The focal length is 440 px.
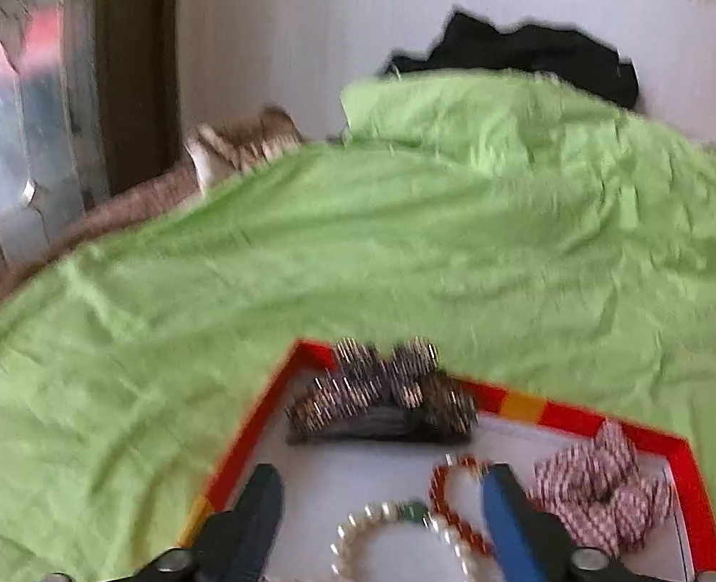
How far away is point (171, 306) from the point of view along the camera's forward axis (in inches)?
12.01

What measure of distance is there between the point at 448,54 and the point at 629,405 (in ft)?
1.987

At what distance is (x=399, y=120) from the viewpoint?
23.25 inches

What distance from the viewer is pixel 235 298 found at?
1.067ft

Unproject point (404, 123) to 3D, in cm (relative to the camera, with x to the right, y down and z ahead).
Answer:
(6.2, -23.8, 58.8)

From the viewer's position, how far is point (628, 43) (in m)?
0.630

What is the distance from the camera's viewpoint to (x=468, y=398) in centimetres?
23.0

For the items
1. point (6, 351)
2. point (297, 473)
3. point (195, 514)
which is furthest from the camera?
point (6, 351)

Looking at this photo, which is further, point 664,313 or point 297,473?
point 664,313

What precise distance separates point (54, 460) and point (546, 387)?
0.320 m

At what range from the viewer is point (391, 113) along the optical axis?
0.595 meters

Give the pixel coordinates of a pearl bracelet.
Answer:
(406,571)

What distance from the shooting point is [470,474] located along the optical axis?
0.215 metres

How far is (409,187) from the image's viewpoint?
1.573ft

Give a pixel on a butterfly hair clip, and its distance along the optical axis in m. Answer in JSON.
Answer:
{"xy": [381, 400], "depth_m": 0.198}

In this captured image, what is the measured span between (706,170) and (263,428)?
63.2cm

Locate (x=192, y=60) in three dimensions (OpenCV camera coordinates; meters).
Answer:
(-0.406, -0.578, 0.927)

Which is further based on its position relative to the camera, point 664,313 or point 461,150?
point 461,150

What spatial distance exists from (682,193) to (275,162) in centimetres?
52.6
